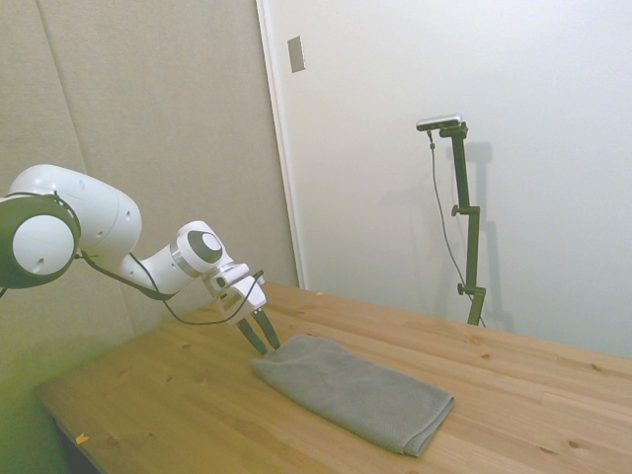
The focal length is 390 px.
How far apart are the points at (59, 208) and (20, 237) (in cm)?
6.7
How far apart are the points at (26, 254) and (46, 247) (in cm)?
2.1
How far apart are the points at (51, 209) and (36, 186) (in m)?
0.09
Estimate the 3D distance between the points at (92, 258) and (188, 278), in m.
0.21
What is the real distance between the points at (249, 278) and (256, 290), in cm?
3.2
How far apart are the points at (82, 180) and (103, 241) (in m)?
0.10
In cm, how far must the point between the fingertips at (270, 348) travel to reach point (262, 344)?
4.3
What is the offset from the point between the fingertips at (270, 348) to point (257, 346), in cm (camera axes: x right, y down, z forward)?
-3.5, 0.3, 2.9
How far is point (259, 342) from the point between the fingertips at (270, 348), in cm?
4.7
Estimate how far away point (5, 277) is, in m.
0.42
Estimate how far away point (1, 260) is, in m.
0.41
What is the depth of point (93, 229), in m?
0.57
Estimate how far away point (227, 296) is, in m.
0.90
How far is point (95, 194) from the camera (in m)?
0.57
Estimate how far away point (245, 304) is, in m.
0.87
